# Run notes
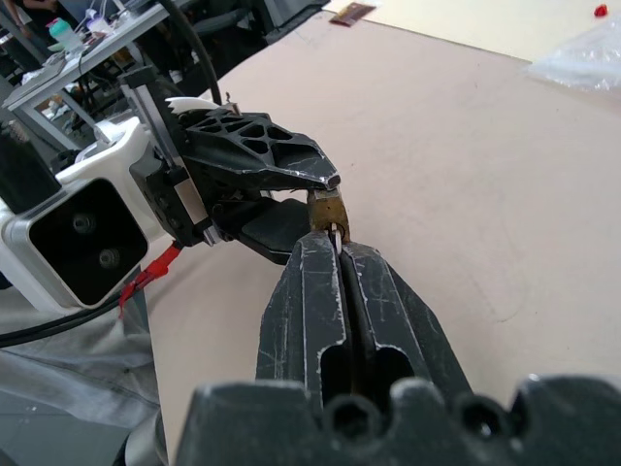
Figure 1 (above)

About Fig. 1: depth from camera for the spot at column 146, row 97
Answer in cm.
14.1 cm

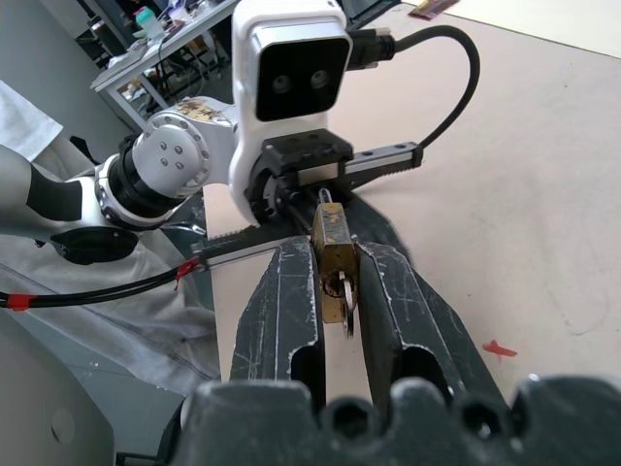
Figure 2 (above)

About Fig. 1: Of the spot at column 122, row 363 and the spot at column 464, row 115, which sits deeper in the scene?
The spot at column 122, row 363

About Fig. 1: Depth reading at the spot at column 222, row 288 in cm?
29.0 cm

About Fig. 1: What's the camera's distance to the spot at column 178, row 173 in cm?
15.5 cm

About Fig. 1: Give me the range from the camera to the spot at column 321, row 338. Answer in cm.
6.2 cm

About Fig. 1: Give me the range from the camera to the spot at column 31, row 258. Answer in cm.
12.9 cm

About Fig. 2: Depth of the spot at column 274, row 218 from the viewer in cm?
18.4 cm

